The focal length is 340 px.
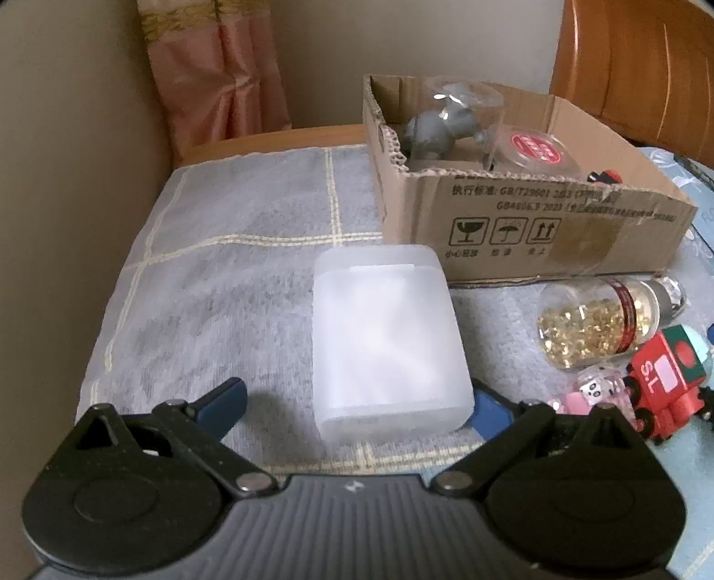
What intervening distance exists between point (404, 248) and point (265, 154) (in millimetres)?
229

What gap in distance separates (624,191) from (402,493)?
204 millimetres

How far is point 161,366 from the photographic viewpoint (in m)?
0.16

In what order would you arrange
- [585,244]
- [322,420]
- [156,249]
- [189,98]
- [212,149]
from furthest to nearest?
[189,98] → [212,149] → [156,249] → [585,244] → [322,420]

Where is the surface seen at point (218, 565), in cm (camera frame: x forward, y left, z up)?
(3.5, 2.0, -4.1)

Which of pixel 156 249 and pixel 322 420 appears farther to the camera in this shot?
pixel 156 249

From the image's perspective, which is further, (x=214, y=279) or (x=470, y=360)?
(x=214, y=279)

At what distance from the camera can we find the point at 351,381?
122 millimetres

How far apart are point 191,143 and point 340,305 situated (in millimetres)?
605

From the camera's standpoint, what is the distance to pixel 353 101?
82.1 centimetres

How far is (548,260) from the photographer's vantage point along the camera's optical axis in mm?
190

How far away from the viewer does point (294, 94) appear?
2.609 feet

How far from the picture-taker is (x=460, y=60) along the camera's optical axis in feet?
2.38

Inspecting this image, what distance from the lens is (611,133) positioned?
249mm

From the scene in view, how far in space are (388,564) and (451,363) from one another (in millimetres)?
96

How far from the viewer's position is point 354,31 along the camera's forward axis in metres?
0.67

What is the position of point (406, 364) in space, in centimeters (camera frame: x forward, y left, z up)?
(12.6, -1.9, -2.8)

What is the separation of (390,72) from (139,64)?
0.61 m

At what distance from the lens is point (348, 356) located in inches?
5.04

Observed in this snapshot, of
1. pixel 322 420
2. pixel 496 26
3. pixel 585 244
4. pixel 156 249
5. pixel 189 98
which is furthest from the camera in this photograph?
pixel 496 26

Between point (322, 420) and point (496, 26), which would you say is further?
point (496, 26)

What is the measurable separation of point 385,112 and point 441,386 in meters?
0.32

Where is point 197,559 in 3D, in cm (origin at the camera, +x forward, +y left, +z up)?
(3.5, 2.4, -4.1)
